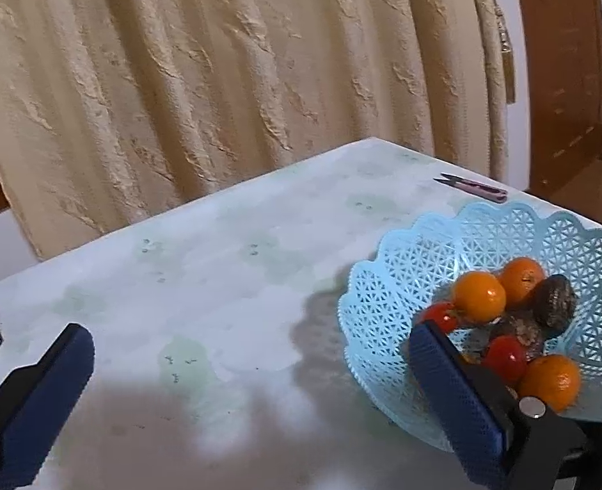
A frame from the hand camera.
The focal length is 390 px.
For my depth test, please say which of the surface at <4, 129> and the surface at <318, 148> is the farther object.
the surface at <318, 148>
Tell me how far into the scene the surface at <284, 478> sits, measured from the camera. In millimetres, please.
about 203 mm
Is the surface at <155, 445> nearer than 100 mm to the camera or not? Reply YES or NO.
NO
please estimate depth for the surface at <409, 154>
In millimetres, please.
about 540 mm
Determine the distance from the surface at <409, 154> to the surface at <4, 129>. In millimetres, please.
about 653 mm
